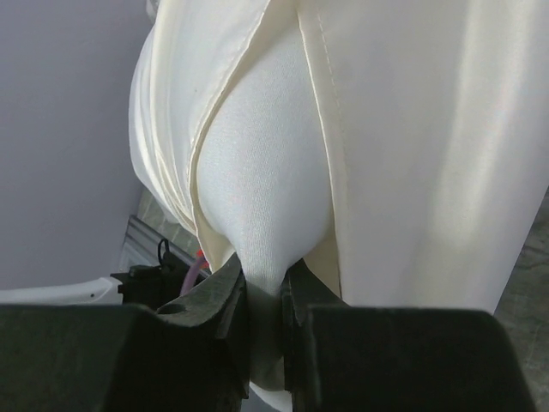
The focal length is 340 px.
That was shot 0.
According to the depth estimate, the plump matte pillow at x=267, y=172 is 9.8 centimetres from the camera.
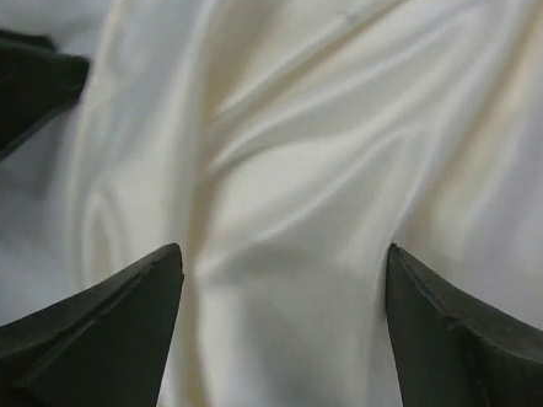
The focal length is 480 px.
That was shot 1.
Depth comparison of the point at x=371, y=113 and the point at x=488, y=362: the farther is the point at x=371, y=113.
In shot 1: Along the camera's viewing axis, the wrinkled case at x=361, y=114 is 16.2 centimetres out.
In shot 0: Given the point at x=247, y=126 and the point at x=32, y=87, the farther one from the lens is the point at x=32, y=87.
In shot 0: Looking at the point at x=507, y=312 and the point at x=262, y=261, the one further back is the point at x=507, y=312.
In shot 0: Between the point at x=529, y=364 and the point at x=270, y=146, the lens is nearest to the point at x=270, y=146.
